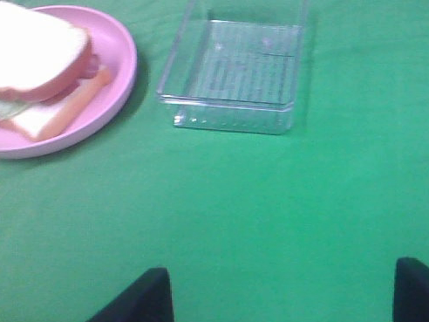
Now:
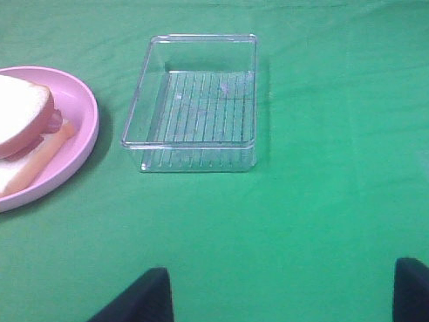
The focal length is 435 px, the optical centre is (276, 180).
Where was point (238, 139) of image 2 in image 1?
[275, 99]
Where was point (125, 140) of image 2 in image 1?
[160, 93]
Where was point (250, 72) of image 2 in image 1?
[296, 27]
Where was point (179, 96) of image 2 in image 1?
[219, 48]
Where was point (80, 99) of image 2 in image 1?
[119, 44]
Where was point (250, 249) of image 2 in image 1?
[277, 216]
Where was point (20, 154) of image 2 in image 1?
[56, 99]
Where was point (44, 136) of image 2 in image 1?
[80, 81]
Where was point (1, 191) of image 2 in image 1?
[35, 135]
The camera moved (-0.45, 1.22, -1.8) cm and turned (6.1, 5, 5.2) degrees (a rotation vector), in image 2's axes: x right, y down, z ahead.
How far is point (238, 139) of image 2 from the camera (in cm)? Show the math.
Same point in image 1: (275, 99)
Lens distortion: small
Without the rotation = (275, 99) rotated by (-6.1, -5, -5.2) degrees = (232, 148)
Parallax in y = 148 - 139 = 9 px, too small to triangulate
Depth ≈ 49.0 cm
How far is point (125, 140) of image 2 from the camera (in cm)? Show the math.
Same point in image 1: (160, 93)
Lens distortion: small
Without the rotation = (160, 93) rotated by (-6.1, -5, -5.2) degrees = (115, 151)
Parallax in y = 151 - 140 = 11 px
Pixels from centre = 151 - 180 = -29 px
Depth = (focal length × move down - pixels from centre × move ahead) / parallax = (435 × 1.22 - (-29) × (-1.8)) / 11 = (530.7 - 52.2) / 11 = 478.5 / 11 = 43.5 cm
